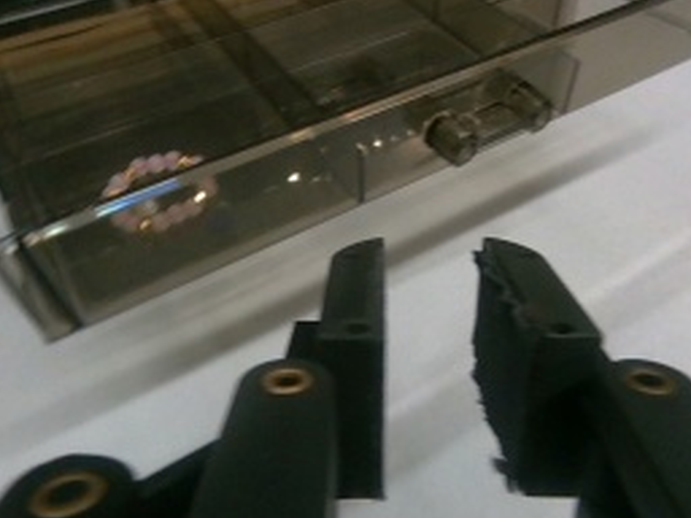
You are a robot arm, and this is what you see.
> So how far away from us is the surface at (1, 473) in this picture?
Approx. 183 millimeters
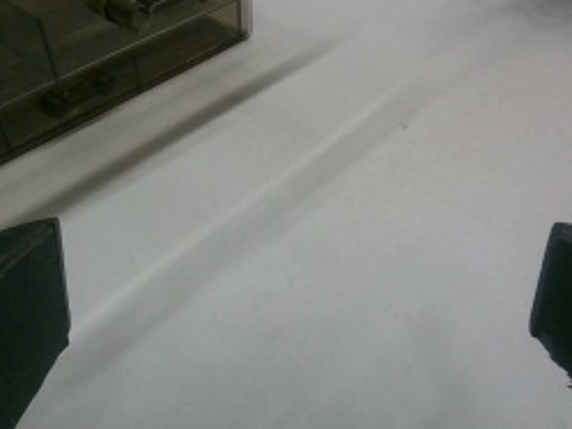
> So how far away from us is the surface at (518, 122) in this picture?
Approx. 246 millimeters
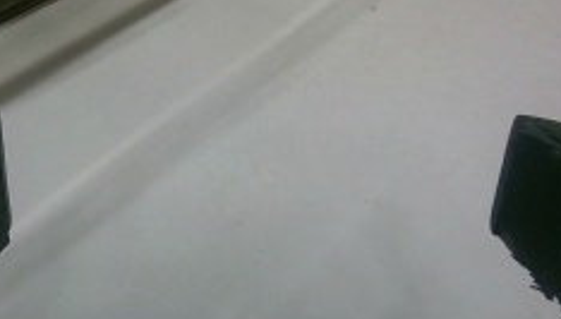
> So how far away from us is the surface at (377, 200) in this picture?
Approx. 177 millimeters
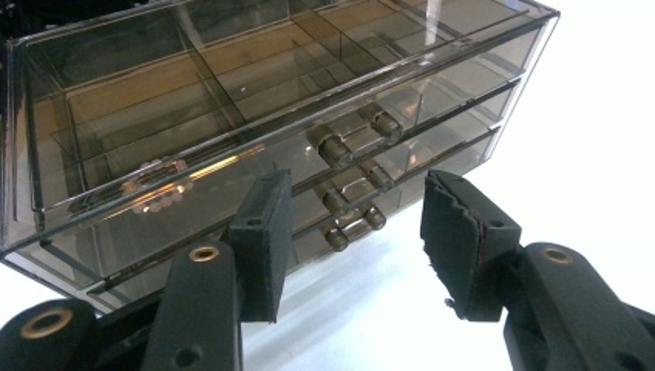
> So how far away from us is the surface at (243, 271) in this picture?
Approx. 76 millimeters
